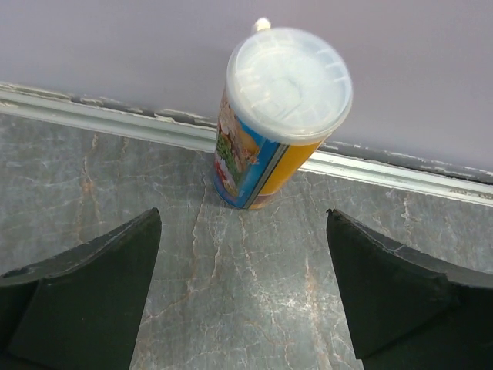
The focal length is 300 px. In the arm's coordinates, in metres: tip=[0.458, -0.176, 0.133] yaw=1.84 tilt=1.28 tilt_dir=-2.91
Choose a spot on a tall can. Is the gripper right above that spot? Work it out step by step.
Tall can: pixel (288, 94)
Spot straight below the gripper: (226, 257)
Gap right in the image ≈ 0.018 m
Gap up in the image ≈ 0.055 m
Image right, in the arm's axes = (cos(yaw), sin(yaw)) = (cos(1.84), sin(1.84)) = (-0.266, 0.964)
Image up, in the arm's axes = (-sin(yaw), cos(yaw)) = (-0.964, -0.266)
Move = gap right × image right + gap up × image up = 0.018 × (-0.266, 0.964) + 0.055 × (-0.964, -0.266) = (-0.058, 0.003) m
New position = tip + move = (0.458, -0.176) + (-0.058, 0.003) = (0.400, -0.173) m
Distance to move = √((-0.058)² + 0.003²) = 0.058 m
Lined up (within 0.02 m)? 0.058 ≥ 0.02, so no
